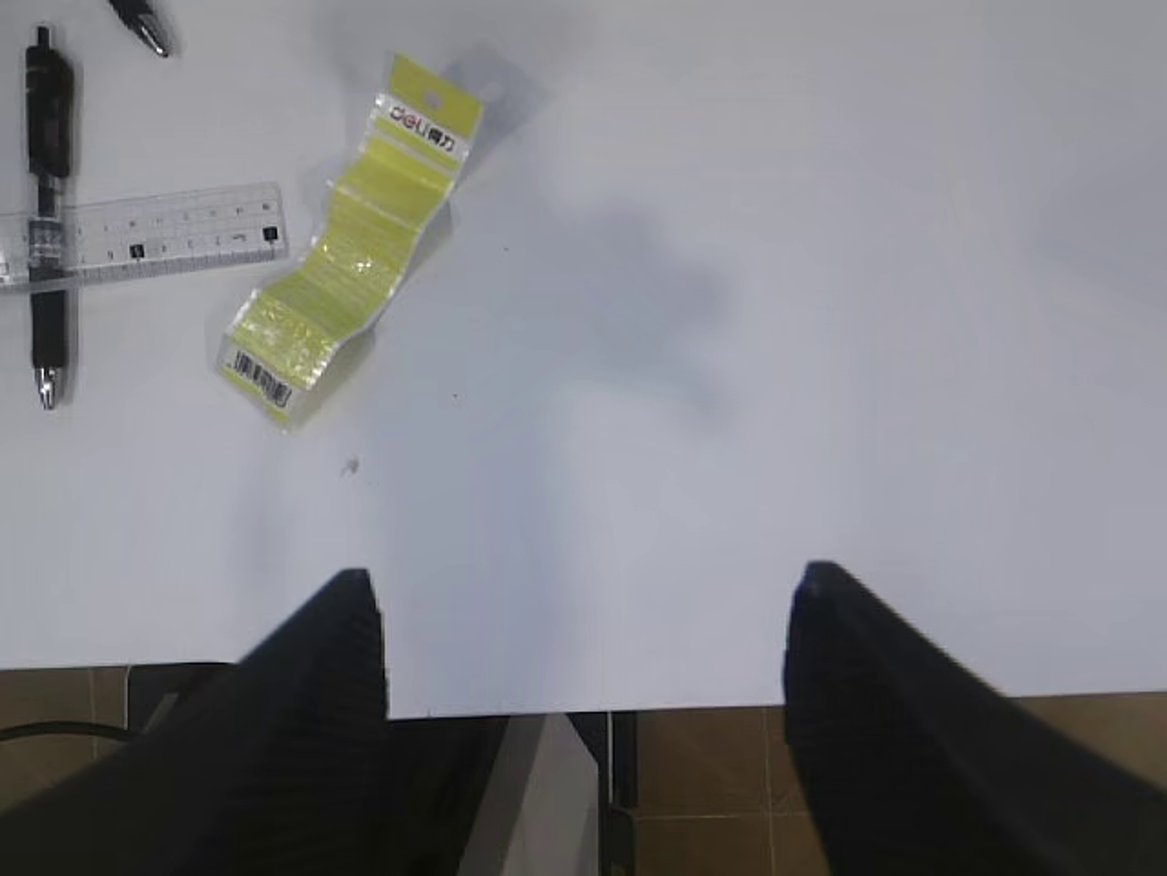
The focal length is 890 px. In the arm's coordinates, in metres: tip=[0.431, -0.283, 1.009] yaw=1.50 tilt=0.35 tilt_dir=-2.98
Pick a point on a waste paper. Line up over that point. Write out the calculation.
Waste paper: pixel (356, 247)
Going straight down, the gripper lands at: (616, 417)
Offset right in the image ≈ -0.099 m
Offset up in the image ≈ 0.065 m
Image right, in the arm's axes = (cos(yaw), sin(yaw)) = (cos(1.50), sin(1.50)) = (0.071, 0.997)
Image up, in the arm's axes = (-sin(yaw), cos(yaw)) = (-0.997, 0.071)
Move = offset right · image right + offset up · image up = -0.099 · (0.071, 0.997) + 0.065 · (-0.997, 0.071) = (-0.072, -0.094) m
Goal = tip + move = (0.431, -0.283) + (-0.072, -0.094) = (0.359, -0.377) m
Distance to move = √((-0.072)² + (-0.094)²) = 0.118 m
Lined up before moving (within 0.02 m)? 0.118 ≥ 0.02, so no
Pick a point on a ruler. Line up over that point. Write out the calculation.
Ruler: pixel (148, 227)
Going straight down, the gripper lands at: (616, 417)
Offset right in the image ≈ -0.182 m
Offset up in the image ≈ 0.073 m
Image right, in the arm's axes = (cos(yaw), sin(yaw)) = (cos(1.50), sin(1.50)) = (0.071, 0.997)
Image up, in the arm's axes = (-sin(yaw), cos(yaw)) = (-0.997, 0.071)
Move = offset right · image right + offset up · image up = -0.182 · (0.071, 0.997) + 0.073 · (-0.997, 0.071) = (-0.086, -0.176) m
Goal = tip + move = (0.431, -0.283) + (-0.086, -0.176) = (0.345, -0.459) m
Distance to move = √((-0.086)² + (-0.176)²) = 0.196 m
Lined up before moving (within 0.02 m)? 0.196 ≥ 0.02, so no
